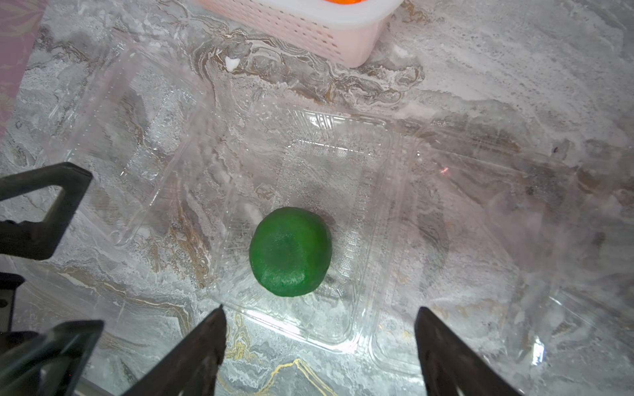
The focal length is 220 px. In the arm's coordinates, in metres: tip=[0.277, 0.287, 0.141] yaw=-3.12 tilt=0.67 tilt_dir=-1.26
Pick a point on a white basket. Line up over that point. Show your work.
White basket: at (311, 17)
Where the gripper would land: (346, 274)
Offset right in the image: about -0.010 m
Offset up in the image: about 0.163 m
Image right, in the arm's axes = (cos(yaw), sin(yaw)) = (cos(-3.12), sin(-3.12)) = (-1.000, -0.022)
Image up, in the arm's axes = (-sin(yaw), cos(yaw)) = (0.022, -1.000)
Move = offset right * image right + offset up * image up = -0.010 * (-1.000, -0.022) + 0.163 * (0.022, -1.000) = (0.014, -0.163) m
Target = tip + move = (0.277, 0.287) + (0.014, -0.163) = (0.291, 0.124) m
Length of the move = sqrt(0.014^2 + (-0.163)^2) = 0.164 m
Lined up already (within 0.02 m)? 0.164 >= 0.02, so no
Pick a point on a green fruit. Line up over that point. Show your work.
Green fruit: at (291, 244)
Where the gripper would land: (346, 274)
Offset right in the image: about -0.037 m
Offset up in the image: about 0.028 m
Image right, in the arm's axes = (cos(yaw), sin(yaw)) = (cos(-3.12), sin(-3.12)) = (-1.000, -0.022)
Image up, in the arm's axes = (-sin(yaw), cos(yaw)) = (0.022, -1.000)
Move = offset right * image right + offset up * image up = -0.037 * (-1.000, -0.022) + 0.028 * (0.022, -1.000) = (0.038, -0.027) m
Target = tip + move = (0.277, 0.287) + (0.038, -0.027) = (0.315, 0.260) m
Length of the move = sqrt(0.038^2 + (-0.027)^2) = 0.047 m
Lined up already (within 0.02 m)? 0.047 >= 0.02, so no
